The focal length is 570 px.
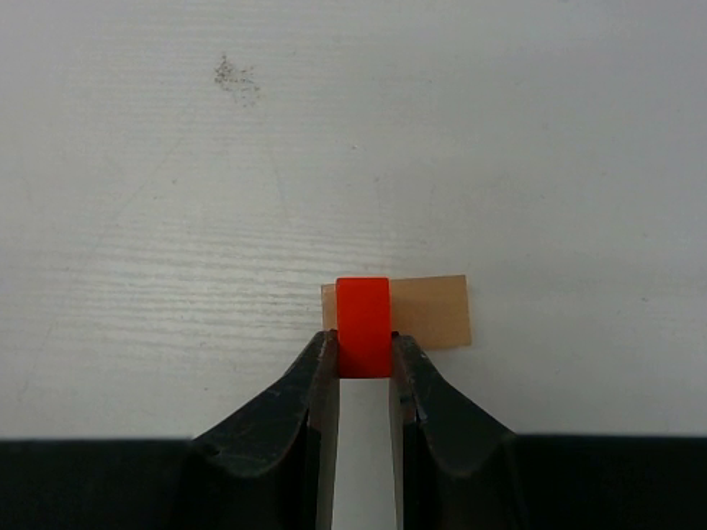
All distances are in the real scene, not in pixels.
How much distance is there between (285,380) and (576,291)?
0.485ft

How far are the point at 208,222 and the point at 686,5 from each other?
21.6 cm

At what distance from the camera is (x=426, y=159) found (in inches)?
8.75

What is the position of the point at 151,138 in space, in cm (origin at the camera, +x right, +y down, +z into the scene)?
(-7.8, -4.9, 22.1)

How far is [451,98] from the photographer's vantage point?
22.6 centimetres

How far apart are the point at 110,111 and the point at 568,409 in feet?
0.69

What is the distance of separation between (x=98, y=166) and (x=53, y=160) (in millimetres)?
17

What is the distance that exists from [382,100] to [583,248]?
0.322 ft

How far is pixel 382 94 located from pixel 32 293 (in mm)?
153

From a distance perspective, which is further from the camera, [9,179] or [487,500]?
[9,179]

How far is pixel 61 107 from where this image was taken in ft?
0.73

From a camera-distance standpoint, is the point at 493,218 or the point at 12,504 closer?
the point at 12,504

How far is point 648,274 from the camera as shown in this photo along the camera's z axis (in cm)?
21.9

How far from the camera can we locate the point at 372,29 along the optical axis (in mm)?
229

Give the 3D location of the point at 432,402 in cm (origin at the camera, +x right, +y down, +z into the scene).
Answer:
(1.3, 2.3, 9.5)

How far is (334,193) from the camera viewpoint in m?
0.22

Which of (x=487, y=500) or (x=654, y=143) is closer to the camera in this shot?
(x=487, y=500)

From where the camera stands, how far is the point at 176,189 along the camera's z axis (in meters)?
0.22

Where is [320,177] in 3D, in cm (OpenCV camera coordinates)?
(-1.3, -3.4, 22.0)

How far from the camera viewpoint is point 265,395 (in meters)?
0.10

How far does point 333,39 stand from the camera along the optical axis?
0.747ft
